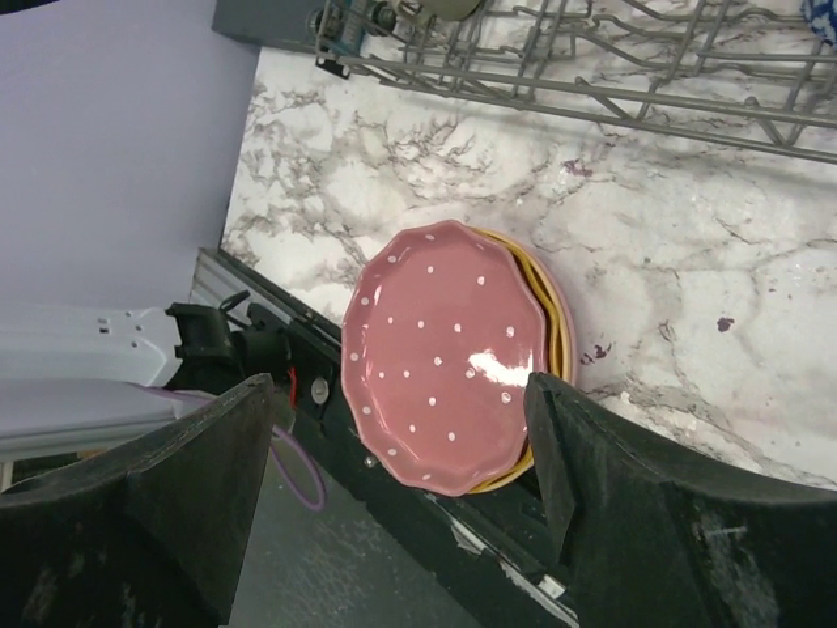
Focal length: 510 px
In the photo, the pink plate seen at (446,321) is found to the right of the gripper.
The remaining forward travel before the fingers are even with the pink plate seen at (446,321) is 0.165 m.
